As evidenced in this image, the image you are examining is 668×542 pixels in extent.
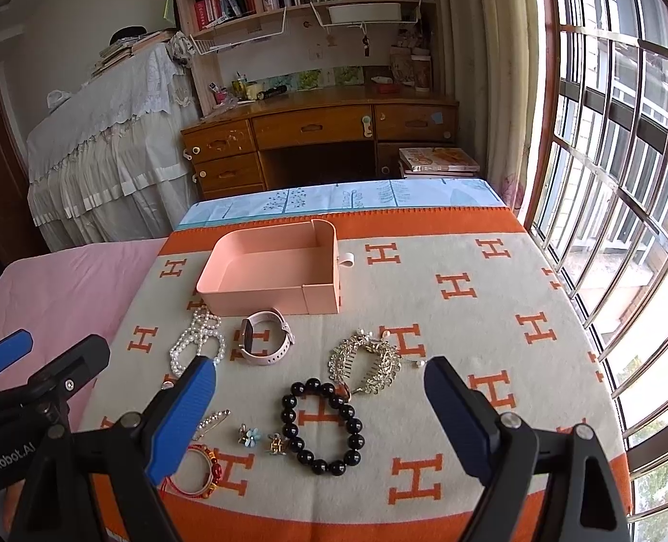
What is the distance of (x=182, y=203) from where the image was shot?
1297 millimetres

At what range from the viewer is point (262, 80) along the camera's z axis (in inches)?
53.78

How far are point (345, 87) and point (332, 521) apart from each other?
1.598m

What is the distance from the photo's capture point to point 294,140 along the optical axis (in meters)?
1.120

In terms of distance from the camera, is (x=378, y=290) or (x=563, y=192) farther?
(x=563, y=192)

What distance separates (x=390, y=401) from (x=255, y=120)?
1157 millimetres

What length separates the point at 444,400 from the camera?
0.308ft

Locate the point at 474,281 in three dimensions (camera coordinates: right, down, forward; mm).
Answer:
(187, 13, 360)

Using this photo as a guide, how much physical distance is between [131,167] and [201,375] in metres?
1.460

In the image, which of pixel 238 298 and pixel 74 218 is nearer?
pixel 238 298

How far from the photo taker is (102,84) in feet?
3.194

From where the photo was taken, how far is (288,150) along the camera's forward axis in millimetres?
1415

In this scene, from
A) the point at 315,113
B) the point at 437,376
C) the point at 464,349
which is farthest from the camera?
the point at 315,113

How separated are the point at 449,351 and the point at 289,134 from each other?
107.9 cm

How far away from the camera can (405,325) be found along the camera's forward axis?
0.326 meters

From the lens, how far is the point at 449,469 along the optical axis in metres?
0.202

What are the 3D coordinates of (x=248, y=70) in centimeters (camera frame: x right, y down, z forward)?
(-46.3, -113.2, 131.9)

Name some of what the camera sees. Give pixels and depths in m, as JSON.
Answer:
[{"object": "hair comb", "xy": [367, 361], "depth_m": 0.297}]
